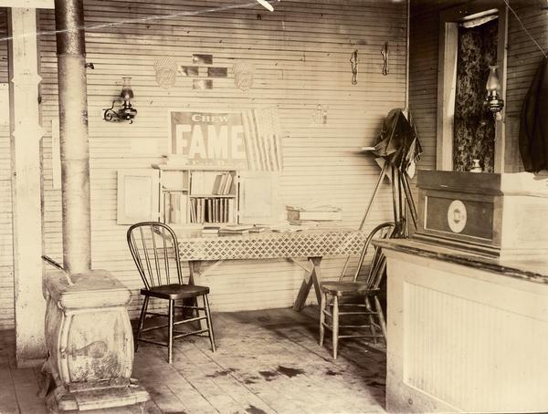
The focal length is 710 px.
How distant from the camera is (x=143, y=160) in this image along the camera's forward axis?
6.98m

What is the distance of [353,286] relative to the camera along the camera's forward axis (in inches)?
224

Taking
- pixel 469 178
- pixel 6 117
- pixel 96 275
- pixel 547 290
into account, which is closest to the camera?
pixel 547 290

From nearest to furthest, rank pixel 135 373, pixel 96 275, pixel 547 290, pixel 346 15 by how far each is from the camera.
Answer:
1. pixel 547 290
2. pixel 96 275
3. pixel 135 373
4. pixel 346 15

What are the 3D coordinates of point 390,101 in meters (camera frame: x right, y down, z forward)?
(1.30, -1.18, 7.88)

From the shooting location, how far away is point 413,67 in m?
7.85

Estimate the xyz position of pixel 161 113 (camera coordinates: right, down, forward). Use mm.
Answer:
(-1123, -932, 7020)

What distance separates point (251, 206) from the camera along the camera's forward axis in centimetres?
723

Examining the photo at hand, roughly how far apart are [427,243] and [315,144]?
375cm

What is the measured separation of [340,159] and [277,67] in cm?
120

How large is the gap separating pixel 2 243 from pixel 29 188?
1.57 meters

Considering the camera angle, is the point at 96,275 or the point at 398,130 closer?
the point at 96,275

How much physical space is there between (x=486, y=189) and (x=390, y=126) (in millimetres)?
4052

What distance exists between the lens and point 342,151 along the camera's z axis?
7719mm

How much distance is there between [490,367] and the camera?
332 centimetres

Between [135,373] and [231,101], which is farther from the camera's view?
[231,101]

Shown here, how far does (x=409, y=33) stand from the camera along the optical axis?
791 cm

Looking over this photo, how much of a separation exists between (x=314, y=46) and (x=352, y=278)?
2.60m

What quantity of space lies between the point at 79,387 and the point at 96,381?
0.10m

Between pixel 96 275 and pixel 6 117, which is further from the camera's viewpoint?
pixel 6 117

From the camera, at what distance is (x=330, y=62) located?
7.61 metres

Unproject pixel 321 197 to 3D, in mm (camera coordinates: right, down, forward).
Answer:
(520, -104, 7652)

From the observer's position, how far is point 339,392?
473cm
